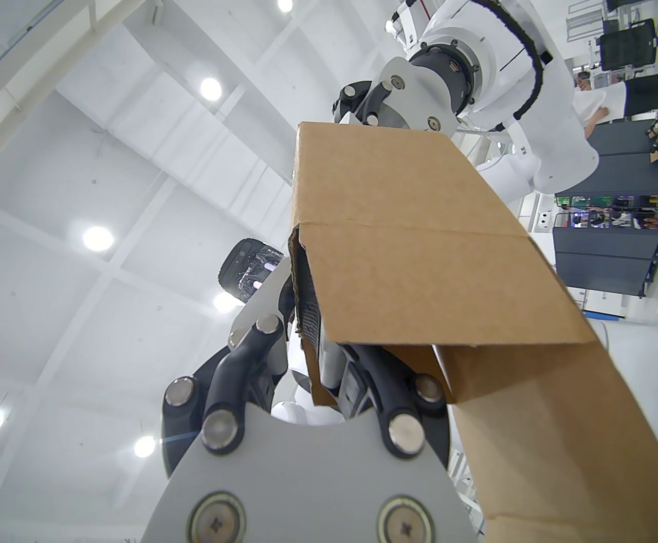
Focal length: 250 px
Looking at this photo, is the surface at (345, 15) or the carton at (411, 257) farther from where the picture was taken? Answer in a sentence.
Of the surface at (345, 15) and the carton at (411, 257), the camera is farther from the surface at (345, 15).

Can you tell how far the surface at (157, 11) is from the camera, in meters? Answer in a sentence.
The distance between the lens and the surface at (157, 11) is 2.962 meters.

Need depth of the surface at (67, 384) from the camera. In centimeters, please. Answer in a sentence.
From where the picture was taken, the surface at (67, 384) is about 266.6 centimeters away.

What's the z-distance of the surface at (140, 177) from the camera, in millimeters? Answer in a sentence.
The range from the camera to the surface at (140, 177) is 2911 millimeters.

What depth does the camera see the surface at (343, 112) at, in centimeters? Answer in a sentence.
The z-distance from the camera to the surface at (343, 112) is 17.0 centimeters.

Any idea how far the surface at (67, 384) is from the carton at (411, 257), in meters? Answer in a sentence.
distance from the surface at (67, 384) to the carton at (411, 257) is roughly 4.115 meters

